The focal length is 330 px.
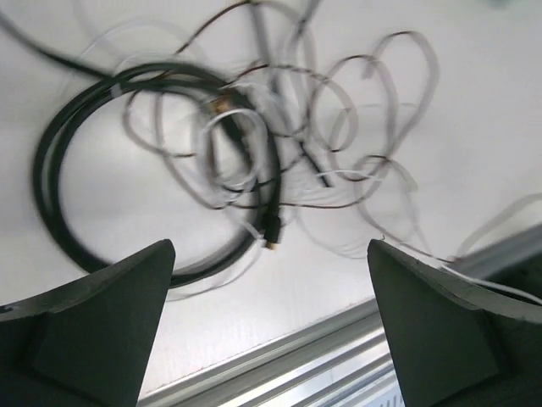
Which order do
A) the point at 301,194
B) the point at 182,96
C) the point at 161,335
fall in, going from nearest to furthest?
the point at 182,96 < the point at 161,335 < the point at 301,194

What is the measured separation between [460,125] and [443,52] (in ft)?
0.259

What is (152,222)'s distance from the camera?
0.223m

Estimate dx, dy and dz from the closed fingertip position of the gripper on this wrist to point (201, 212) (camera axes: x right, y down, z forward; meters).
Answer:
(-0.049, -0.015, 0.088)

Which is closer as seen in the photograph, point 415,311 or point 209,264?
point 415,311

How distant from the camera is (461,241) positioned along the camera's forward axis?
400 millimetres

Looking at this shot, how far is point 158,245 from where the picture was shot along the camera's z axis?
0.134 metres

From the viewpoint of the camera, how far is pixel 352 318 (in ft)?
1.107

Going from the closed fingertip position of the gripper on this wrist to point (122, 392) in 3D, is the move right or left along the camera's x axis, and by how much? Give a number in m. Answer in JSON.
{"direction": "left", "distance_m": 0.044}

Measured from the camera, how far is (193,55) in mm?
215

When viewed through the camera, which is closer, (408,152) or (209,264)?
(209,264)

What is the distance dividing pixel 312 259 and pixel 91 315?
227 millimetres

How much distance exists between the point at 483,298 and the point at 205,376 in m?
0.240

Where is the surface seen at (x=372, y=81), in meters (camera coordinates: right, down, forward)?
(0.087, -0.111, 0.290)

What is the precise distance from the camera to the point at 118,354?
0.098 meters

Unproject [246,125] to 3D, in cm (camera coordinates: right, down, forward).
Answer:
(-2.0, -6.0, 24.1)

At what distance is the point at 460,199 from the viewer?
38.3cm

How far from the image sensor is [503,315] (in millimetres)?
67

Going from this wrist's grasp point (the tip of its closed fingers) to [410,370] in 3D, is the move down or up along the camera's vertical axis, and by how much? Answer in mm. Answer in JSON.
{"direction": "down", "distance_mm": 34}

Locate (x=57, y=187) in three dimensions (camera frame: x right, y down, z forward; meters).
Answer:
(-0.125, -0.012, 0.190)

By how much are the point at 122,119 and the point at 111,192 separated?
0.046m

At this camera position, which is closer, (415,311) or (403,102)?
(415,311)

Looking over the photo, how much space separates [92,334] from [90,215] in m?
0.140

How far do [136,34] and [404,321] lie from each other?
0.685ft

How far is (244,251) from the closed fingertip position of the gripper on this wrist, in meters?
0.109

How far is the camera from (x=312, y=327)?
1.023 feet

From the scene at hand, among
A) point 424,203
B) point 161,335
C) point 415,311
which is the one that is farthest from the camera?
point 424,203
